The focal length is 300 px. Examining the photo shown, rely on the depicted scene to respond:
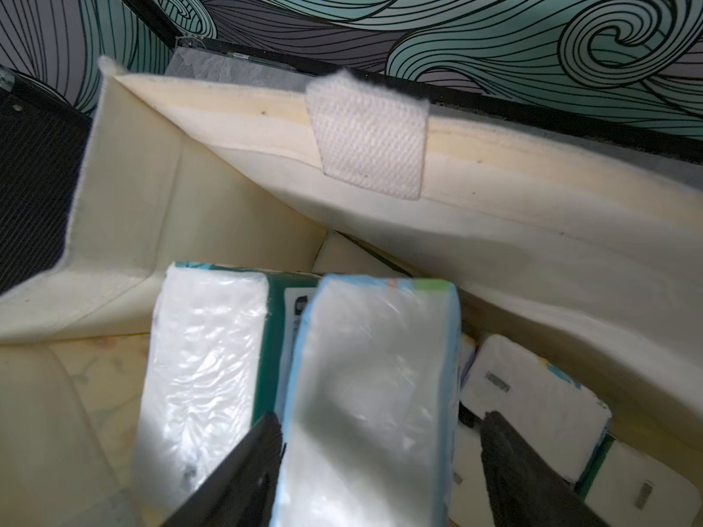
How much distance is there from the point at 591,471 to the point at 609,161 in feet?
0.674

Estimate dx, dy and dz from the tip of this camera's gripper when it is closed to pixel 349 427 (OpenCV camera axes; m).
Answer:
(-0.009, 0.001, 0.004)

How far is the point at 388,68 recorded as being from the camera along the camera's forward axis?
45.1 cm

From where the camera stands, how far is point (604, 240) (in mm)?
84

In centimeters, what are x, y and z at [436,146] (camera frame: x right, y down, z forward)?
(2.6, -3.3, 8.7)

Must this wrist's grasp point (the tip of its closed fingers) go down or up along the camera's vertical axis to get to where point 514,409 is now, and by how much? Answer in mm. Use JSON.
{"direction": "down", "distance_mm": 43}

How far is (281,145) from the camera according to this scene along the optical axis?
0.118 meters

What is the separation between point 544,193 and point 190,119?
128mm

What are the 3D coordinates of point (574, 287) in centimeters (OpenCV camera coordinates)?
(9.1, 0.9, 11.3)

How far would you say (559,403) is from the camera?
0.187 m

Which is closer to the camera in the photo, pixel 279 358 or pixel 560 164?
pixel 560 164

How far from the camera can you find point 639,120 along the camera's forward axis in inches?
13.47

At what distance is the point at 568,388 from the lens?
18.7 cm

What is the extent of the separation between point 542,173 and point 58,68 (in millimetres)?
692

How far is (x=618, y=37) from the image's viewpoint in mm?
279

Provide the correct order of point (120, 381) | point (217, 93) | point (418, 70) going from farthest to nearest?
point (418, 70), point (120, 381), point (217, 93)

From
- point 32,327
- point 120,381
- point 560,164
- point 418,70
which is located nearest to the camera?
point 560,164

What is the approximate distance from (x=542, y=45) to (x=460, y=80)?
0.111 metres

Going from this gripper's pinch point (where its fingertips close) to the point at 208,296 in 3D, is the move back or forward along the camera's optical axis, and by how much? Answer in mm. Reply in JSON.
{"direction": "forward", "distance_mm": 25}

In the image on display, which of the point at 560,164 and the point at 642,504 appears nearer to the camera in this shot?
the point at 560,164

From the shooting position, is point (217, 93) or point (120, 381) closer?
point (217, 93)

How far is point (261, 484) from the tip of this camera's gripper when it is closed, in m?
0.035

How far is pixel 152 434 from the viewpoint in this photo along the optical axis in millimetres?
125

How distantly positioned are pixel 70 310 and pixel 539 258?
0.610 feet

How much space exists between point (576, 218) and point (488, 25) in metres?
0.359

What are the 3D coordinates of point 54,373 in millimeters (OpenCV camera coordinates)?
(-124, 43, 135)

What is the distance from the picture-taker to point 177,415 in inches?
4.81
